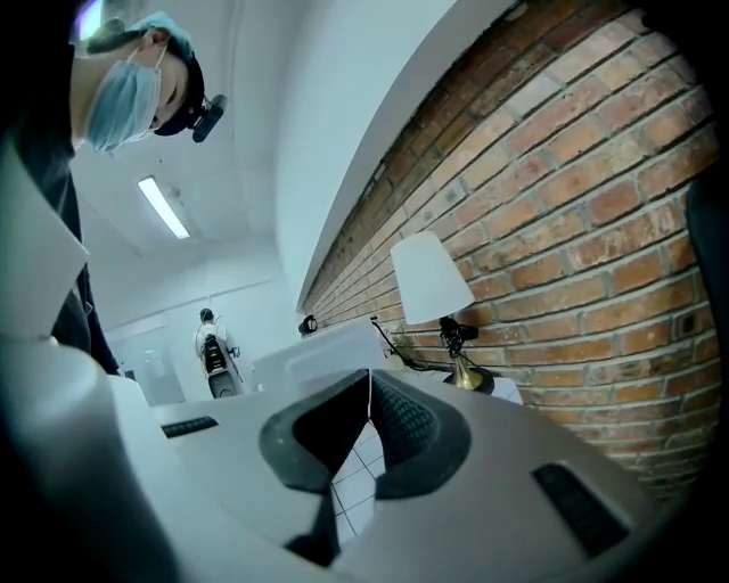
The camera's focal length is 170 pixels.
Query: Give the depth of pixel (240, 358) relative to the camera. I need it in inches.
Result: 93.8
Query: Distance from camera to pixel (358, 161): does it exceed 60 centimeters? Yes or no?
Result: no
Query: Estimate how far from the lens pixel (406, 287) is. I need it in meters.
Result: 0.368
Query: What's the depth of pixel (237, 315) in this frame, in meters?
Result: 2.535
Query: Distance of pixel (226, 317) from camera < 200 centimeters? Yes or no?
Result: no
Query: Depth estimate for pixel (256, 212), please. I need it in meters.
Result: 2.415
